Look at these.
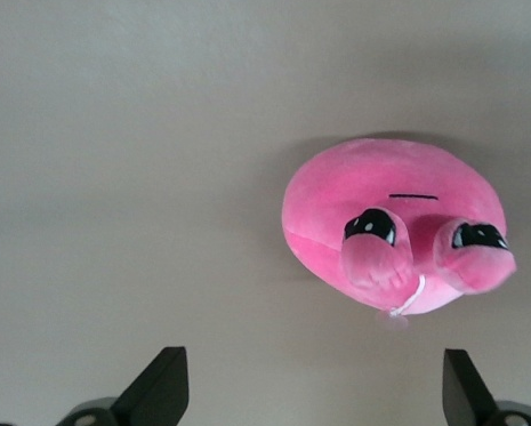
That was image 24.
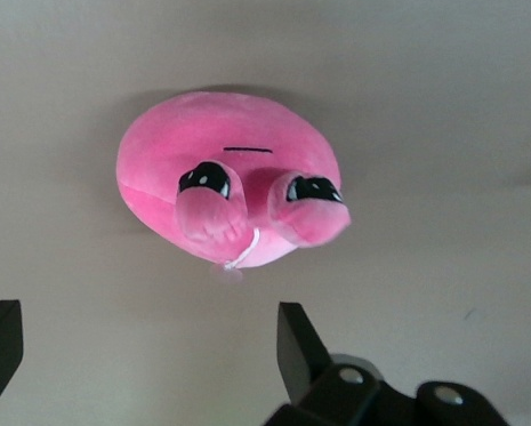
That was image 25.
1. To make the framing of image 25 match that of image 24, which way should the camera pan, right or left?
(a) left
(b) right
a
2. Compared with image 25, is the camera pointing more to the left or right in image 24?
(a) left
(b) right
a
